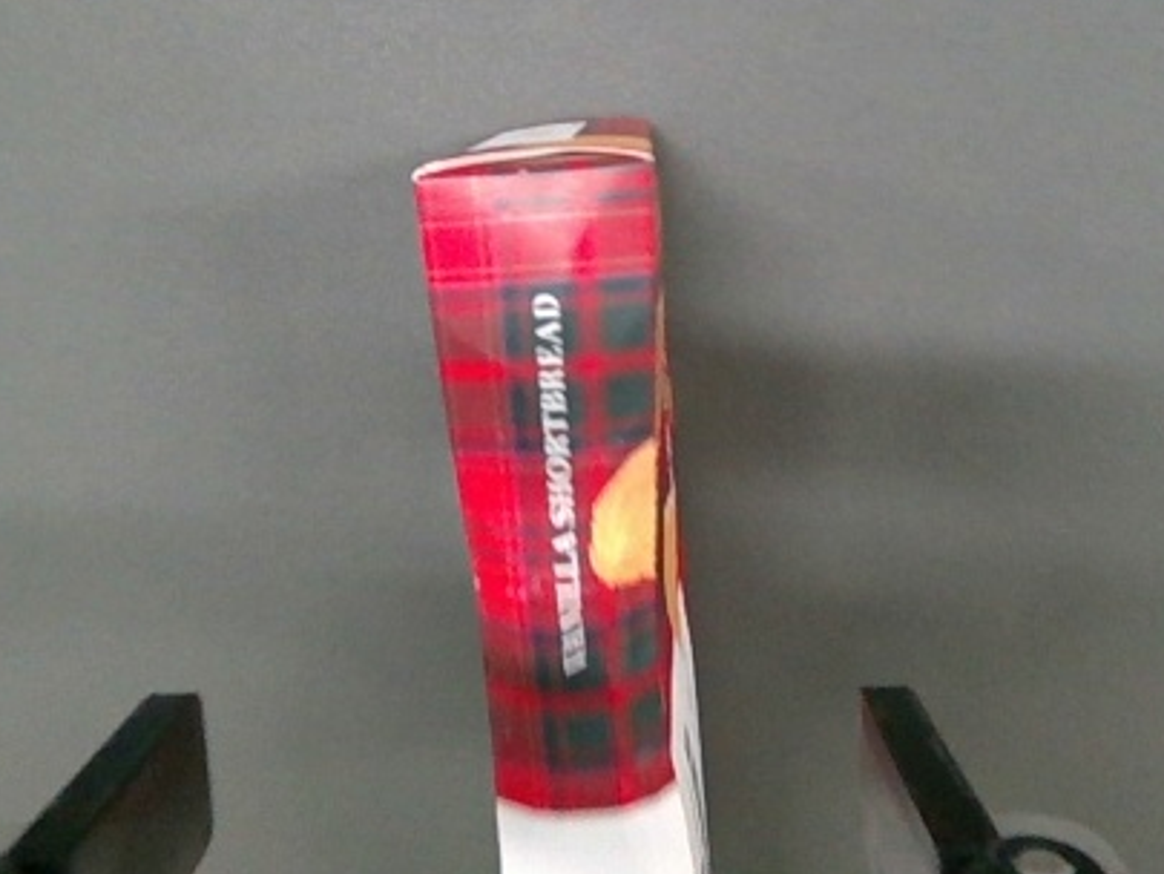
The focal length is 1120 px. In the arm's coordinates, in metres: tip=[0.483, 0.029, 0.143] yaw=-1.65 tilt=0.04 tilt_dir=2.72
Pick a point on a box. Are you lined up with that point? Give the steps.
Box: pixel (536, 222)
Spot straight below the gripper: (540, 585)
Offset right in the picture ≈ 0.001 m
Offset up in the picture ≈ 0.065 m
Picture right, in the arm's axes = (cos(yaw), sin(yaw)) = (cos(-1.65), sin(-1.65)) = (-0.079, -0.997)
Picture up, in the arm's axes = (-sin(yaw), cos(yaw)) = (0.997, -0.079)
Move = offset right · picture right + offset up · picture up = 0.001 · (-0.079, -0.997) + 0.065 · (0.997, -0.079) = (0.065, -0.006) m
Target = tip + move = (0.483, 0.029) + (0.065, -0.006) = (0.548, 0.023) m
Length of the move = √(0.065² + (-0.006)²) = 0.065 m
Lined up (within 0.02 m)? 0.065 ≥ 0.02, so no
